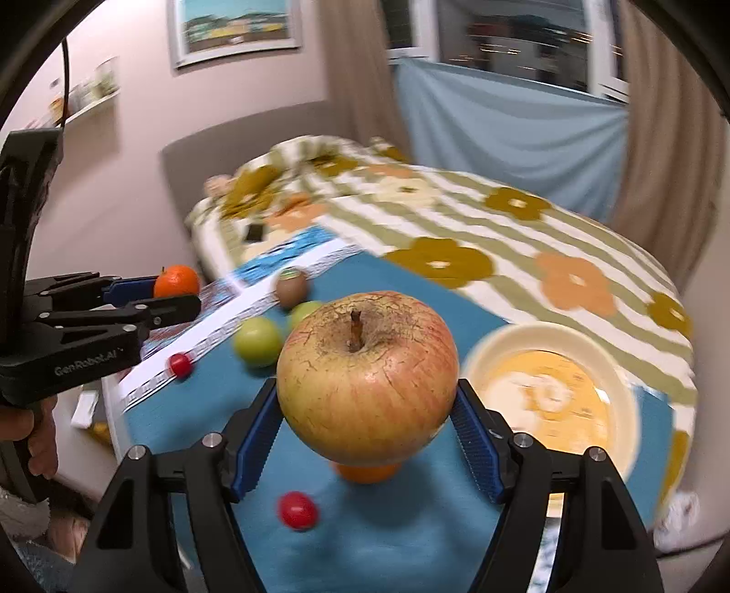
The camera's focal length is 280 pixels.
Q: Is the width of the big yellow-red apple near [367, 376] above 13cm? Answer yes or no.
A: No
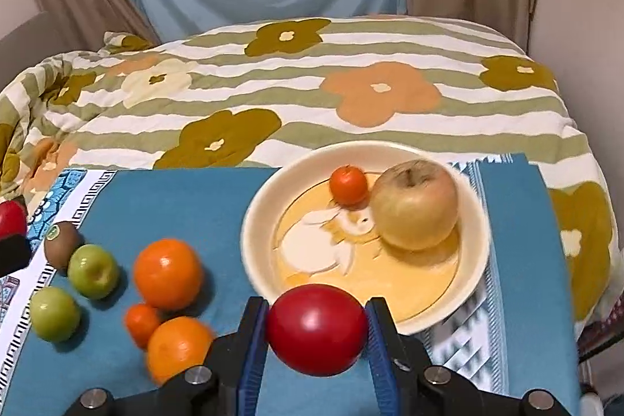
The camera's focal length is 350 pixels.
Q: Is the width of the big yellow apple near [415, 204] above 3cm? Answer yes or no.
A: Yes
